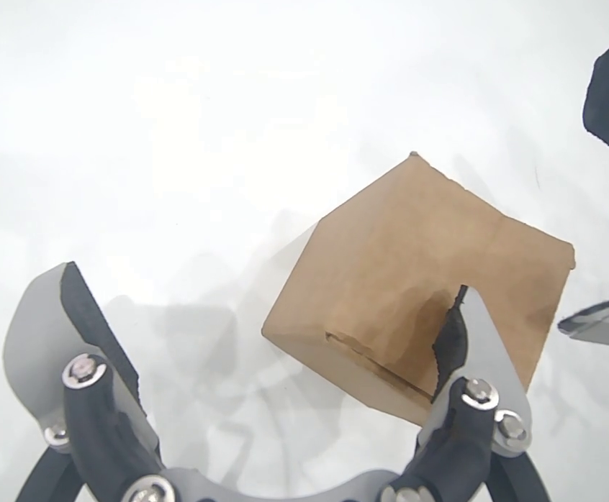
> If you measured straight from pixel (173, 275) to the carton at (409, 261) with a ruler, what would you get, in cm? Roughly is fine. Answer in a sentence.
That's roughly 11 cm.
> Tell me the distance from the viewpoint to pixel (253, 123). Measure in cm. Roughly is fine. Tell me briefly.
Close to 21 cm.
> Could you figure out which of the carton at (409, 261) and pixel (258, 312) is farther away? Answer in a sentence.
That's pixel (258, 312).
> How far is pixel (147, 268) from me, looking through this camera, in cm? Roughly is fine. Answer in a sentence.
I'd estimate 17 cm.
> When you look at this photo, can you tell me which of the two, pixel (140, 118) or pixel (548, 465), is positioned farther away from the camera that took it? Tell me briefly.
Probably pixel (548, 465).
